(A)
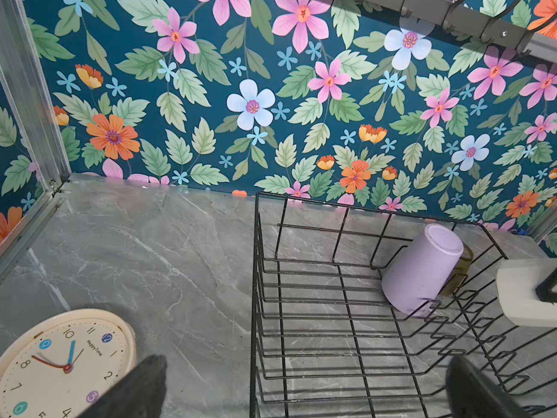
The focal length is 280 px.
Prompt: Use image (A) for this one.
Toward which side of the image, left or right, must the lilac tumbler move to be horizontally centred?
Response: left

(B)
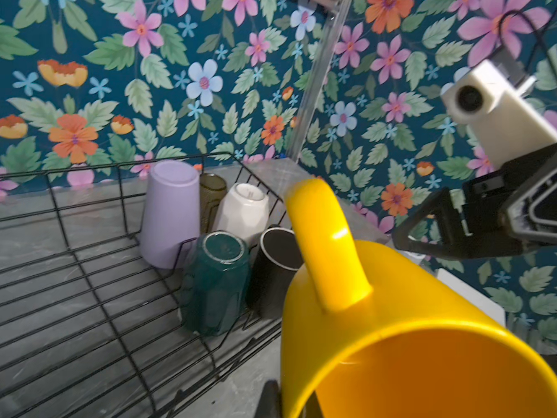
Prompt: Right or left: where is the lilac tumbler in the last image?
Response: left

